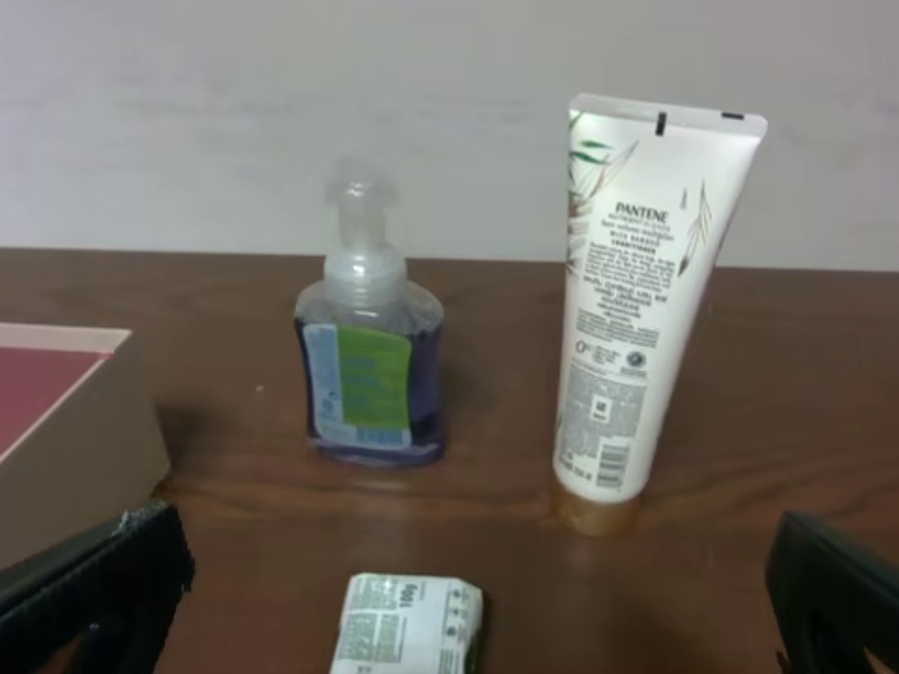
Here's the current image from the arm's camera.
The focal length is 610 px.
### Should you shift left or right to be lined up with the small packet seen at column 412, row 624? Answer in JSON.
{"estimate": "left"}

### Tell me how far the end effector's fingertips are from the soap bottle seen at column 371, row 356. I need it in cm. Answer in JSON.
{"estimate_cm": 22.4}

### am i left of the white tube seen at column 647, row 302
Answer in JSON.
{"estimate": true}

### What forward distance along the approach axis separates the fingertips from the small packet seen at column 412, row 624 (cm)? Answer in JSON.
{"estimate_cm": 9.8}

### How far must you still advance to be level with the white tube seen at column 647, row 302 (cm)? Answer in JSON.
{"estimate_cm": 16.3}

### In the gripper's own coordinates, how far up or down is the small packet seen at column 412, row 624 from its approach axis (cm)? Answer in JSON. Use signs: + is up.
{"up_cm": -13.3}

